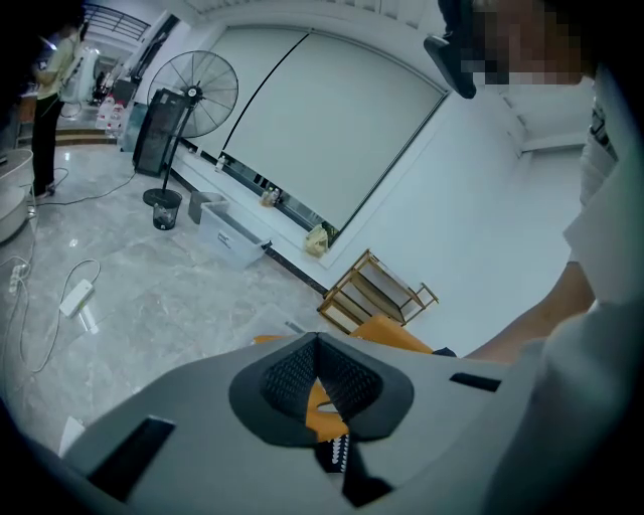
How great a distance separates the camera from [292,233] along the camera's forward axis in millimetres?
1464

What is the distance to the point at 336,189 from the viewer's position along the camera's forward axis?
1.375 m

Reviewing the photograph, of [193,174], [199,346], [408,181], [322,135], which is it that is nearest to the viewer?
[199,346]

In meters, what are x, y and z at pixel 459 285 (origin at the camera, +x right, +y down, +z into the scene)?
(1.195, 0.235, 1.037)

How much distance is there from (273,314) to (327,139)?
60.18 inches

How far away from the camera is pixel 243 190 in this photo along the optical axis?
59.99 inches

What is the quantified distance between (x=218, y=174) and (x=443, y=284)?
267.8 centimetres

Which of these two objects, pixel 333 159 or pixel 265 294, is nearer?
pixel 265 294

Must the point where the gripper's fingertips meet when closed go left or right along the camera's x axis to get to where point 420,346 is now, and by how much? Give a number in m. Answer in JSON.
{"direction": "right", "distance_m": 0.631}

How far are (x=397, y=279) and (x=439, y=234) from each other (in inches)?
24.23

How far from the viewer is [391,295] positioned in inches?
55.84

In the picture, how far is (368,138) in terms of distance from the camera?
3.799ft

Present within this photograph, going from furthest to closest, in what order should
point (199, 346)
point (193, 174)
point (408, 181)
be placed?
point (193, 174)
point (408, 181)
point (199, 346)

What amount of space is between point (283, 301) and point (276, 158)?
139.8 centimetres

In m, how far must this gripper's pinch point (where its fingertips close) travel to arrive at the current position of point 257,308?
1.027

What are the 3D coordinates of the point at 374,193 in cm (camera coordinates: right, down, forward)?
(45.3, -53.8, 117.8)

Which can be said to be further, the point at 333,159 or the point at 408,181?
the point at 333,159

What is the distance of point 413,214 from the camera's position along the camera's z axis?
1.168 meters

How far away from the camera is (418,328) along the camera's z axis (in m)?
1.177

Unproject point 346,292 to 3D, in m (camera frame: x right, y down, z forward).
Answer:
(0.265, 0.347, 1.508)

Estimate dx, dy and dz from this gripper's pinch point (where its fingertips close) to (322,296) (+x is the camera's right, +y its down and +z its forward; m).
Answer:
(0.014, 0.349, 1.459)

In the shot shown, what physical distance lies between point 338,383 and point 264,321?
0.739m

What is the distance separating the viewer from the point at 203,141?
1.423 m

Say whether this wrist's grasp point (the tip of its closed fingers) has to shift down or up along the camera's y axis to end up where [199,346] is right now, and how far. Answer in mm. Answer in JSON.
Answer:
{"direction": "down", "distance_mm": 388}

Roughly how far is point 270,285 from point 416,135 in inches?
73.85

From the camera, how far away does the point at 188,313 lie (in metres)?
0.659

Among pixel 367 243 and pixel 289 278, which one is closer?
pixel 367 243
